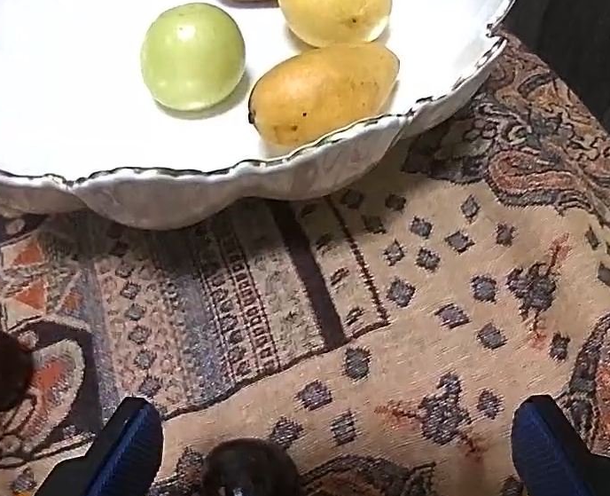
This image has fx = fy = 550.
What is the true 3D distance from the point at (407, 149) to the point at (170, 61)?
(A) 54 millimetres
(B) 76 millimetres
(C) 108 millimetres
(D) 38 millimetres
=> C
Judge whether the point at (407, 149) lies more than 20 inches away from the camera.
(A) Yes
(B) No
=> B
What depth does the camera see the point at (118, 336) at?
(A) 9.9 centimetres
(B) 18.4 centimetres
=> B
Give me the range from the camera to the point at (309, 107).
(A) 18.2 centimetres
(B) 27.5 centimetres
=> A
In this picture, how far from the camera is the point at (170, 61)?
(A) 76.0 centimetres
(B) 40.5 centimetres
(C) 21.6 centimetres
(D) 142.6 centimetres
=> C
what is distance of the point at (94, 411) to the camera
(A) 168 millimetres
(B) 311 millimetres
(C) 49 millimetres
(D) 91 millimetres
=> A
